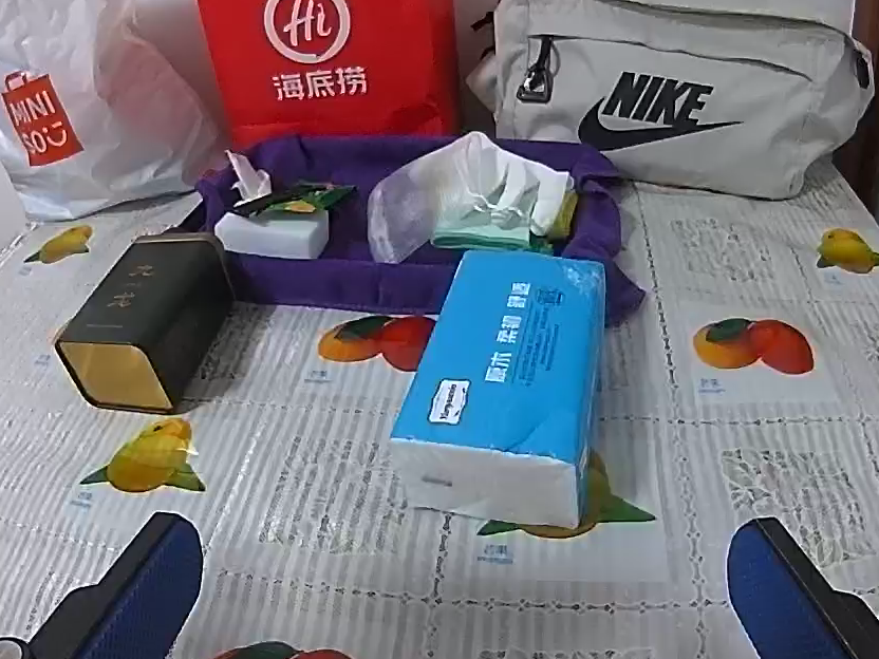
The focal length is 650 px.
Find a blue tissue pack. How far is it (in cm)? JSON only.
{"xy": [496, 417], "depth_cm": 29.7}
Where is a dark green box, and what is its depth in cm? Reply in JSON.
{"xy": [132, 350], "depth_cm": 35.5}
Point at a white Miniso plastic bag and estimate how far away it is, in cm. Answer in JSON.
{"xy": [96, 121], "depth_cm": 52.2}
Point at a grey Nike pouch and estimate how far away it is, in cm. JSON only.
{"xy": [690, 93], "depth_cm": 51.2}
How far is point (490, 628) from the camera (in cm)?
27.4
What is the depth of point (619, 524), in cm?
31.1
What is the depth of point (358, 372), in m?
0.413
